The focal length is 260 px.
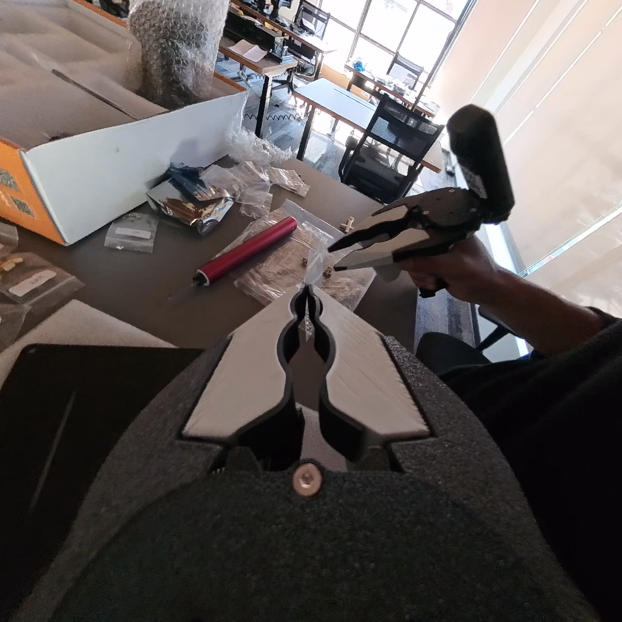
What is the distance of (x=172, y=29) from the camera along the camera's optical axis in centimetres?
33.5

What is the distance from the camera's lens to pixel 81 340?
201 mm

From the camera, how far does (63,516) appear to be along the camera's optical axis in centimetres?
14.5

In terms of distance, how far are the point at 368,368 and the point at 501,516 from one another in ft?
0.140

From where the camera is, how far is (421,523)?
46 millimetres

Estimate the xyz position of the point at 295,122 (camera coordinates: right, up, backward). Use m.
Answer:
(-0.202, 2.534, -3.504)

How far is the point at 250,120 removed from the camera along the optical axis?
2.981 m

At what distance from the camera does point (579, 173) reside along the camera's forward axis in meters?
2.005

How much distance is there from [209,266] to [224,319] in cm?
5.8

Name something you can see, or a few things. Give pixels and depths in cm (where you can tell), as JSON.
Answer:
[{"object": "white open box", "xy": [118, 175], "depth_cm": 25.5}, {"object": "small clear plastic bag", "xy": [312, 269]}, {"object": "black mesh chair", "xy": [390, 151]}]

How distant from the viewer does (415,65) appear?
363.0 centimetres

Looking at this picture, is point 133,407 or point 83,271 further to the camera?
point 83,271

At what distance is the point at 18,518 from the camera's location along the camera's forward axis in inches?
5.48

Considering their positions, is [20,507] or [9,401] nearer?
[20,507]

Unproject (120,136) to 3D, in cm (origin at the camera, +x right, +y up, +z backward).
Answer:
(-17.4, 15.9, -23.7)

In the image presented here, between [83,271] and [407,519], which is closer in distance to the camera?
[407,519]

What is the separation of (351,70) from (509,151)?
2.157 metres

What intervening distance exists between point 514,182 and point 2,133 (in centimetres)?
371.9
